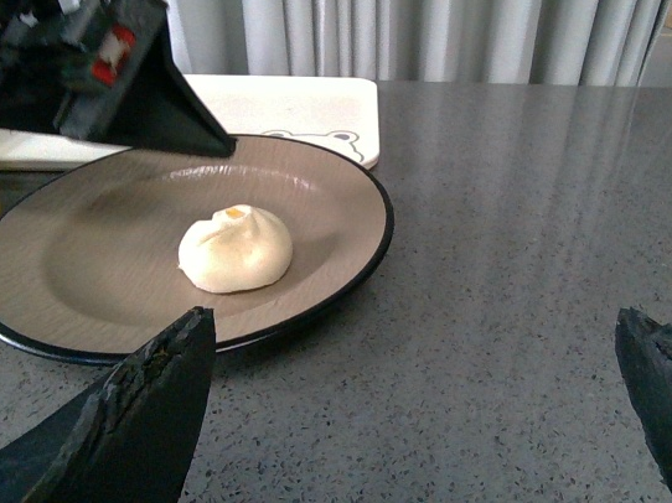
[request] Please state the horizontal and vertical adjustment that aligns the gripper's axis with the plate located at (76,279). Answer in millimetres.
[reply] Left 165 mm, down 95 mm
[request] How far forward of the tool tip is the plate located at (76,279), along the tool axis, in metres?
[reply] 0.135 m
